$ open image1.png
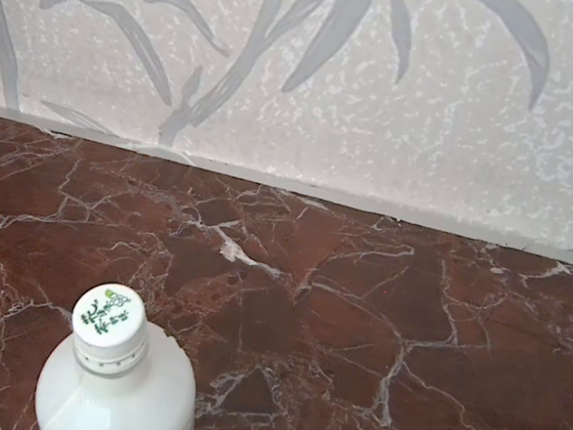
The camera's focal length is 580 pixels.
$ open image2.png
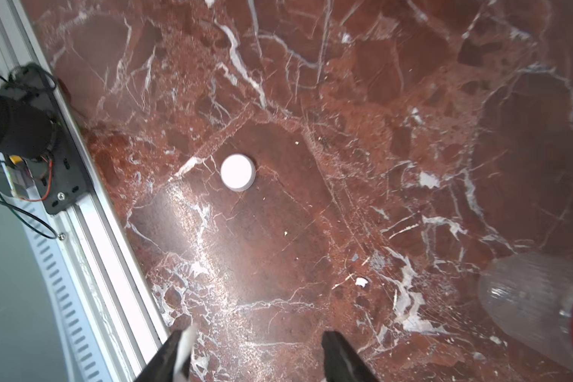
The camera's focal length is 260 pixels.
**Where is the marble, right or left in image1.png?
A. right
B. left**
A

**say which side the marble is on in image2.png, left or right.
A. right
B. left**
A

